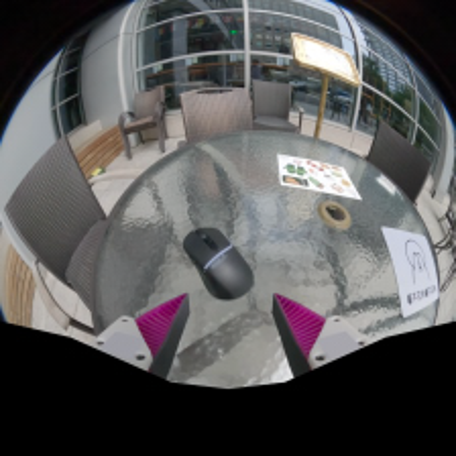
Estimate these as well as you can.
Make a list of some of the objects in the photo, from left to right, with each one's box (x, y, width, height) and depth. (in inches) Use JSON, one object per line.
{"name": "wooden bench", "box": [75, 126, 49, 53], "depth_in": 80.2}
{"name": "brown wicker chair", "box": [118, 86, 49, 73], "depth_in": 79.4}
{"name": "brown wicker chair", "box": [181, 88, 71, 54], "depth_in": 39.6}
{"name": "black computer mouse", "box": [183, 228, 71, 71], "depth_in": 8.1}
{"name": "brown wicker chair", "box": [252, 79, 51, 53], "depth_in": 71.4}

